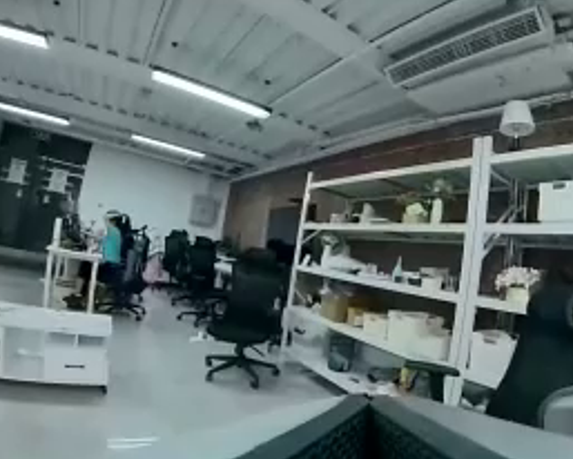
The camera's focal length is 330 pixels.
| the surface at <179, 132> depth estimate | 5.90 meters. |
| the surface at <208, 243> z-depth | 5.16 meters. |
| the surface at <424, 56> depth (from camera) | 2.16 meters. |
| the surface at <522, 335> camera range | 1.15 meters. |
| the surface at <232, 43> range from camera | 2.98 meters. |
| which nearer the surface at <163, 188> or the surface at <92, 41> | The surface at <92, 41>. |
